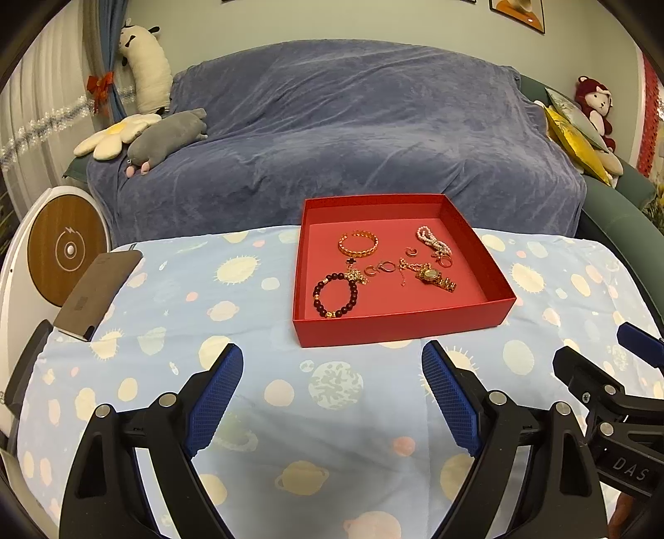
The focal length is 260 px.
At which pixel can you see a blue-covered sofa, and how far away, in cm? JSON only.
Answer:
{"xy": [332, 137], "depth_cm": 81.7}

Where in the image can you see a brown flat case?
(97, 294)

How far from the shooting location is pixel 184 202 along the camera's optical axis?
31.60 inches

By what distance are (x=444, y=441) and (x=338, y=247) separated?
293mm

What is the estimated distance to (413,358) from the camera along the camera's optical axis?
250 millimetres

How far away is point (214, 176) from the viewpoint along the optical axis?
0.77m

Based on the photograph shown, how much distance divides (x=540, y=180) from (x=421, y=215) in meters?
0.76

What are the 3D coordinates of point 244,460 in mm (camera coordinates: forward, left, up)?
(177, 79, -162)

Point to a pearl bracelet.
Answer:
(431,241)

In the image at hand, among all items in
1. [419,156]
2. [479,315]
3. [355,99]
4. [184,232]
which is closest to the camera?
[479,315]

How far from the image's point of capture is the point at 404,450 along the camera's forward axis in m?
0.18

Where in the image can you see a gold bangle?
(357, 244)

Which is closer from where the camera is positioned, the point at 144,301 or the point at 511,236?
the point at 144,301

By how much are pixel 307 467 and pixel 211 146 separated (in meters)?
1.10

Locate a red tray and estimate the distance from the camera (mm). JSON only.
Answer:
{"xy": [399, 325], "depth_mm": 244}

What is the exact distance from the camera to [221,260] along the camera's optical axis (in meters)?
0.38

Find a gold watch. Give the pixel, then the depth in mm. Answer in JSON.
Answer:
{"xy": [436, 276], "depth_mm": 309}

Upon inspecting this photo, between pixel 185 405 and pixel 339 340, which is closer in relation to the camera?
pixel 185 405

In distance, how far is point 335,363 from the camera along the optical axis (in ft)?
0.82

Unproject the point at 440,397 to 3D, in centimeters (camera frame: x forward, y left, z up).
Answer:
(8.6, -4.1, -4.6)

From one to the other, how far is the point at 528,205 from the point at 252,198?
1015 millimetres

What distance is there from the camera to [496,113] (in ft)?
2.94

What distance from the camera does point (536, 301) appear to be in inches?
11.26
